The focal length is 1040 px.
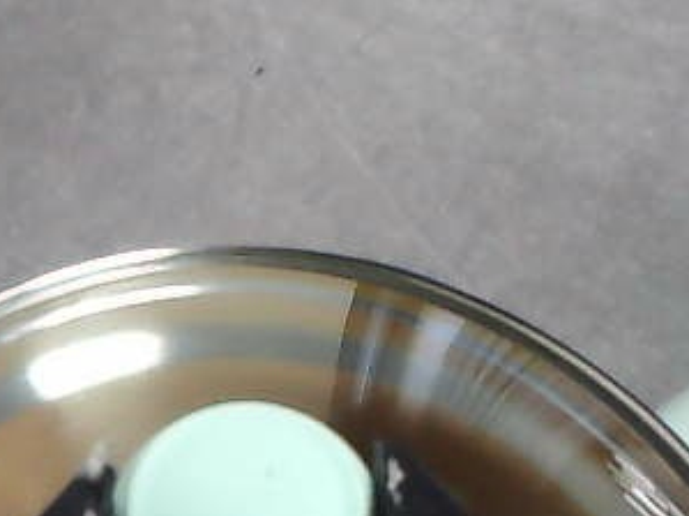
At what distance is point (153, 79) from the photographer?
47.7 centimetres

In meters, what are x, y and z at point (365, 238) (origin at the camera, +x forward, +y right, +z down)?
(0.415, 0.008, -0.008)

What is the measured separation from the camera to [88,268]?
0.190 m

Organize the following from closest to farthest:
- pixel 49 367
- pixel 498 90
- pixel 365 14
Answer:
pixel 49 367 → pixel 498 90 → pixel 365 14

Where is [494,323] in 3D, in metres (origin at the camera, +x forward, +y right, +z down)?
(0.191, 0.027, 0.012)

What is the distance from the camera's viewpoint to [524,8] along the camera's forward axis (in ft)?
1.768

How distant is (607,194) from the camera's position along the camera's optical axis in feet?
1.453

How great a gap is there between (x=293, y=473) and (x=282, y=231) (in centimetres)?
30.0

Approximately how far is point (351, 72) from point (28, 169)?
0.519 feet

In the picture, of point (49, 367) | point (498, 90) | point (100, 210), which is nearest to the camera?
point (49, 367)

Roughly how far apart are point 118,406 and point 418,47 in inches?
13.93

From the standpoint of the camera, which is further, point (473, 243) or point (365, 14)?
point (365, 14)

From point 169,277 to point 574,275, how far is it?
0.806 feet

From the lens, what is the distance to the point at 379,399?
0.194 m

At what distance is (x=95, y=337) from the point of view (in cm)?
18.9

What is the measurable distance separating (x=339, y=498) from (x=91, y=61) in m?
0.406

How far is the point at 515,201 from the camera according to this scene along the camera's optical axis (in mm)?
435

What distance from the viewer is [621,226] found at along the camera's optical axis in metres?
0.430

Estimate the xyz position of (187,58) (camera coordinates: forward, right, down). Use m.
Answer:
(0.491, -0.074, -0.095)

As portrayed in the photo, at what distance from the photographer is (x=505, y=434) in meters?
0.187

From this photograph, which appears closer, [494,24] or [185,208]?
[185,208]

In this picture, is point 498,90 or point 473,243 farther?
point 498,90
